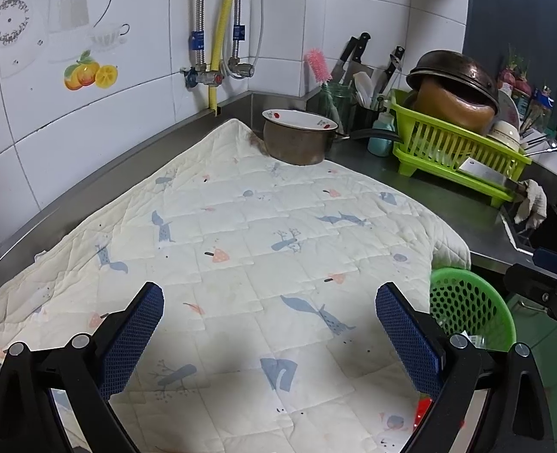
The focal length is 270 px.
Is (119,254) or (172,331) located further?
(119,254)

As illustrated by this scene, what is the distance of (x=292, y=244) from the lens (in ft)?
1.371

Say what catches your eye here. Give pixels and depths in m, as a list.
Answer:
- metal pot (298,138): 0.564 m
- cream quilted cloth (233,259): 0.386 m
- green dish rack (457,146): 0.518 m

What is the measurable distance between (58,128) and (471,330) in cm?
88.5

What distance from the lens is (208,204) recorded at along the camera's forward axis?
47.8cm

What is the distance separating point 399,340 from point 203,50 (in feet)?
1.996

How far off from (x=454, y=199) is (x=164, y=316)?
2.222 ft

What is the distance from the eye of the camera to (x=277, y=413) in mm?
229

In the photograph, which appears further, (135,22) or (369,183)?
(369,183)

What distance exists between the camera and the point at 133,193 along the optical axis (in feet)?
1.342

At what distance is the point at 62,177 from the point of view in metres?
0.286

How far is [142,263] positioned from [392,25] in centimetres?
93.4

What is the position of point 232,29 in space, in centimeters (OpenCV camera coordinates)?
(-10.5, -46.3, 49.3)

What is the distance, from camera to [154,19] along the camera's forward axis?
1.042 ft

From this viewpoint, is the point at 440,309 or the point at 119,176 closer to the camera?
the point at 119,176

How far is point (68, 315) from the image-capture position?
0.869 ft

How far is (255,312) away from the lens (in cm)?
32.4

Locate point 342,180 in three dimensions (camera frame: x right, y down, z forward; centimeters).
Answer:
(14.2, -10.2, 57.1)
